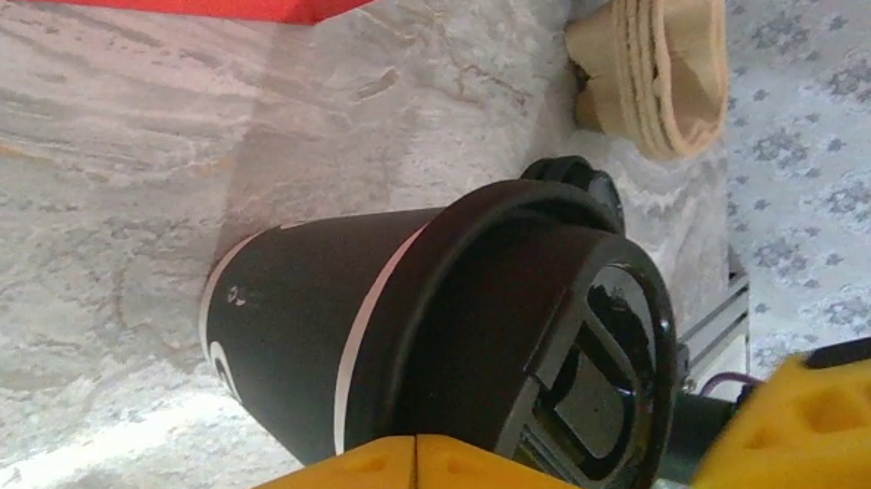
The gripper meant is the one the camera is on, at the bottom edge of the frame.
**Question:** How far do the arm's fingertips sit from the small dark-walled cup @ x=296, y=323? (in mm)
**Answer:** I'd put it at 43 millimeters.

